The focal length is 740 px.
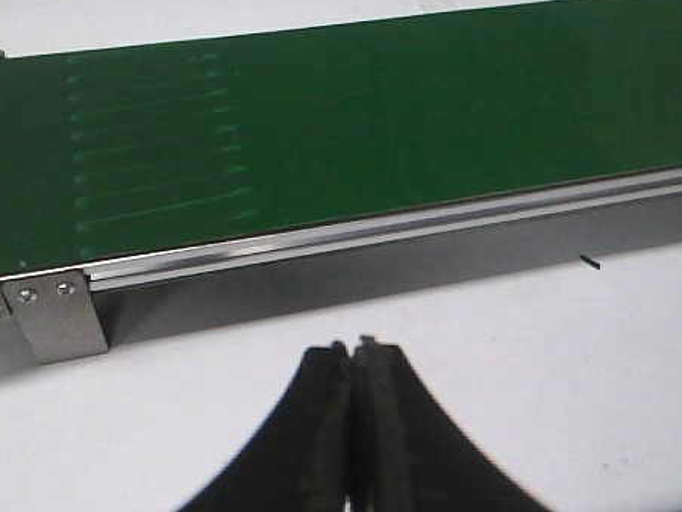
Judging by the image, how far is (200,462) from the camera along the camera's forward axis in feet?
1.153

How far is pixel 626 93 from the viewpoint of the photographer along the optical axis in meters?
0.422

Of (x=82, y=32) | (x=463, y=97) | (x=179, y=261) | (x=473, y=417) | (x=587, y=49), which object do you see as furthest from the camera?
(x=82, y=32)

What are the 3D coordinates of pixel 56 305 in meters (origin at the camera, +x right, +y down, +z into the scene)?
(-0.129, 0.022, 0.342)

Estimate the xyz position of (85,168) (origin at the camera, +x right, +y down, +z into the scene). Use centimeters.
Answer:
(-12.4, -4.3, 36.4)

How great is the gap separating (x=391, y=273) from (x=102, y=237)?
0.531 ft

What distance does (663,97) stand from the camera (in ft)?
1.380

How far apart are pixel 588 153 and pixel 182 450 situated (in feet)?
0.831

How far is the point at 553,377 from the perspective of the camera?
38.8 cm

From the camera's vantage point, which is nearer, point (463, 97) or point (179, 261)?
point (179, 261)

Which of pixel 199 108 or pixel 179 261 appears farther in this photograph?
pixel 199 108

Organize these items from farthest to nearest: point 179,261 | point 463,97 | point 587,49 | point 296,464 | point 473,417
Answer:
point 587,49 > point 463,97 > point 473,417 > point 179,261 > point 296,464

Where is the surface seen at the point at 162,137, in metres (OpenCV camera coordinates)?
(-0.091, -0.061, 0.380)

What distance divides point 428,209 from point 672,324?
161 millimetres

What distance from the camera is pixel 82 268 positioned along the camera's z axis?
1.087 feet

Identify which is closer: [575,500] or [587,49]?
[575,500]

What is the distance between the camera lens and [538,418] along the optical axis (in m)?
0.374

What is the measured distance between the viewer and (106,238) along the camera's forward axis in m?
0.339

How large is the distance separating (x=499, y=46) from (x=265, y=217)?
7.56 inches

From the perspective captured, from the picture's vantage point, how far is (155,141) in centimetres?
37.8

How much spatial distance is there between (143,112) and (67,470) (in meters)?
0.179

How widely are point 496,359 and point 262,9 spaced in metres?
0.331

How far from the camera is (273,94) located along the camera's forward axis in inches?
15.93
